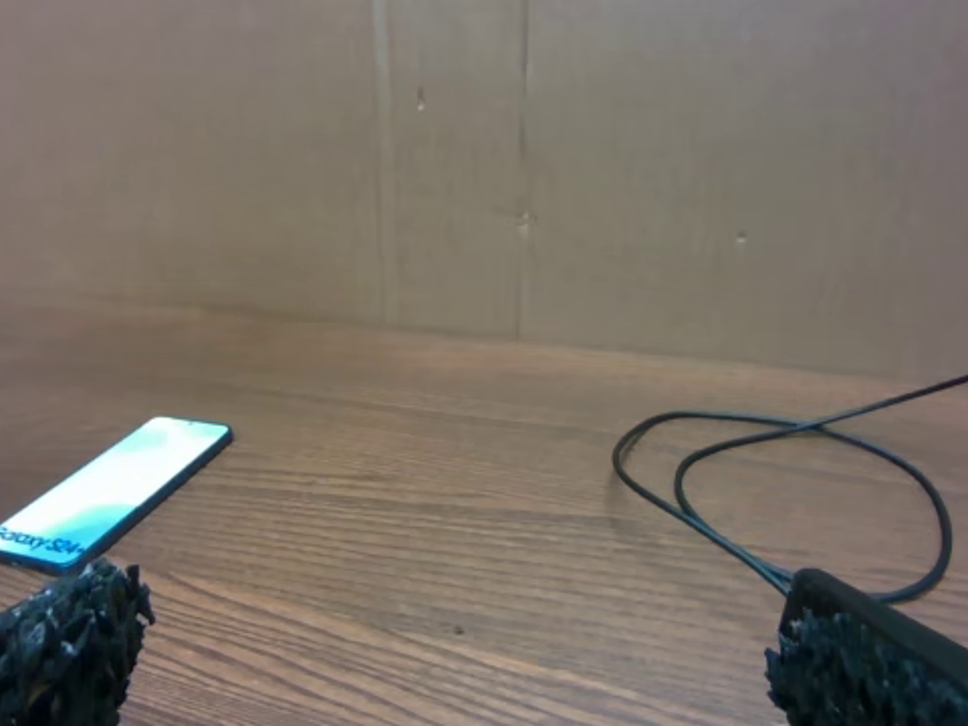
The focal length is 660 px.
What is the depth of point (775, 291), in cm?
57.1
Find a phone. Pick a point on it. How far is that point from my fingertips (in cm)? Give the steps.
Where the fingertips would meet: pixel (466, 600), depth ≈ 9.5 cm
Phone: pixel (73, 523), depth ≈ 39.9 cm
Ahead = object depth - fingertip depth = 39.9 - 9.5 = 30.4 cm
Right of the fingertips ≈ -24.2 cm
Down from the fingertips ≈ 6.6 cm
Distance = √(ahead² + right² + down²) = √(30.4² + (-24.2)² + 6.6²) = 39.4 cm
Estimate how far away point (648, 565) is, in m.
0.36
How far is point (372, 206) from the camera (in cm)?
66.0
